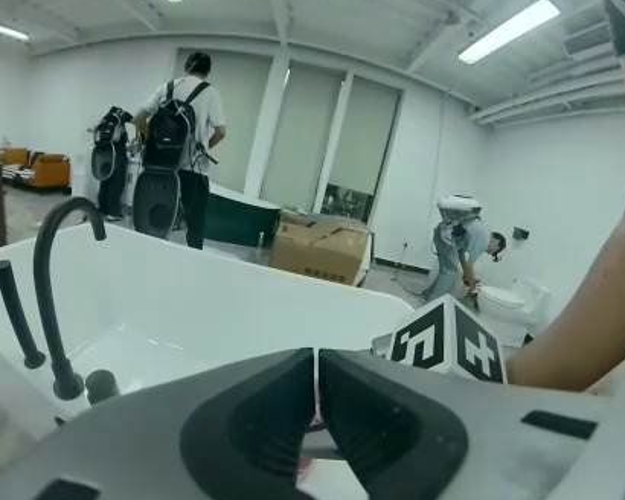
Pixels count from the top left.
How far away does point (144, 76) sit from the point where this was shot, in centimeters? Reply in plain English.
Point (144, 76) has a depth from the camera of 260 cm.
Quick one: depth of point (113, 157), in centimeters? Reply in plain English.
Point (113, 157) lies at roughly 216 cm from the camera.
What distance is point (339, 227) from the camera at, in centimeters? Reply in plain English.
The z-distance from the camera to point (339, 227) is 192 cm.
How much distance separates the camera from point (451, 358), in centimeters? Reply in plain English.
In camera coordinates, point (451, 358) has a depth of 11 cm.
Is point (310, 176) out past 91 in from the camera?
yes
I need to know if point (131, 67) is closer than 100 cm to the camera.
no
